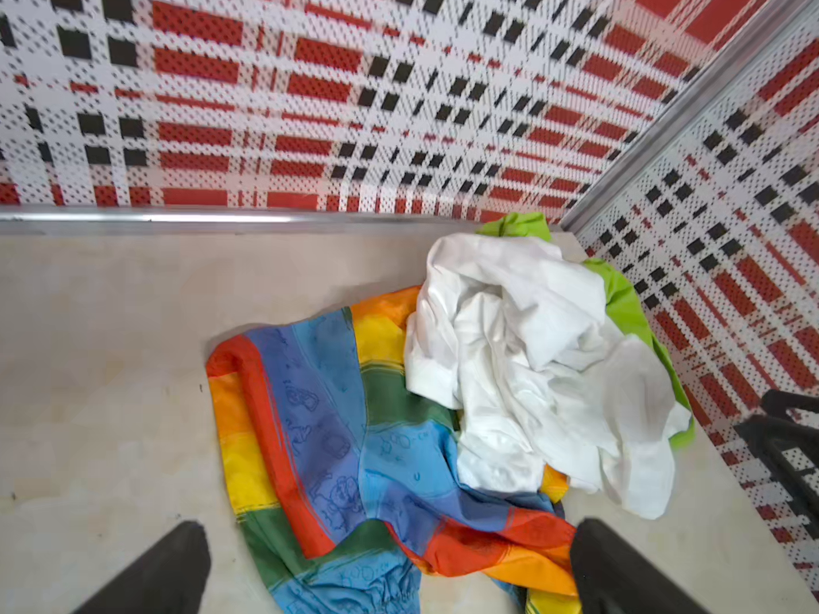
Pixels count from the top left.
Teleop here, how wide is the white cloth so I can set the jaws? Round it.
26 centimetres
